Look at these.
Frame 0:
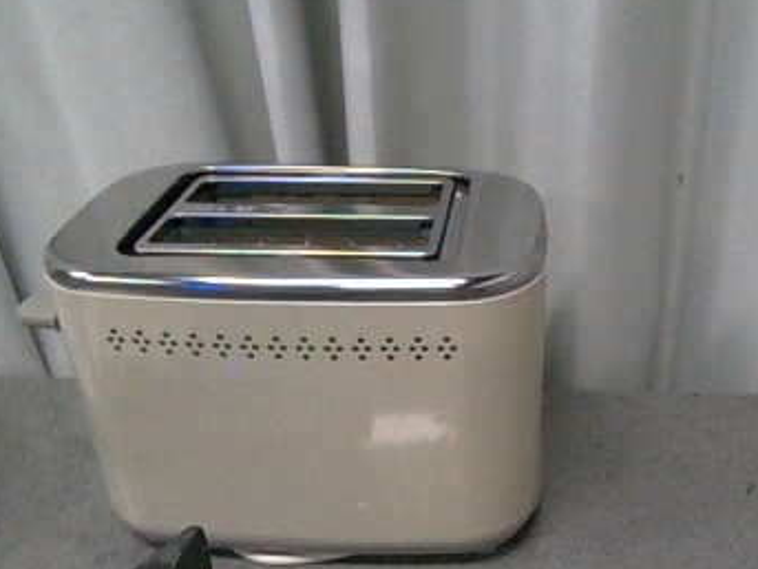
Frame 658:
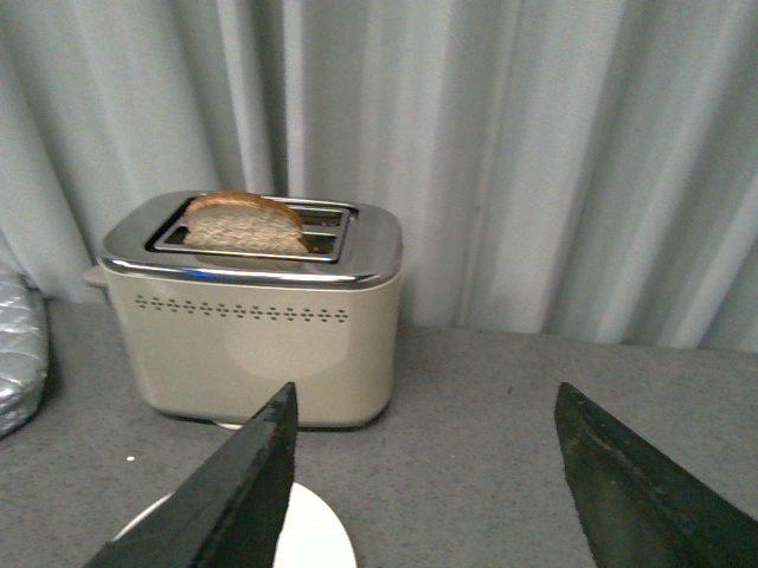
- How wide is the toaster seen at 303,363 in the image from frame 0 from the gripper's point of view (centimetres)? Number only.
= 23.5
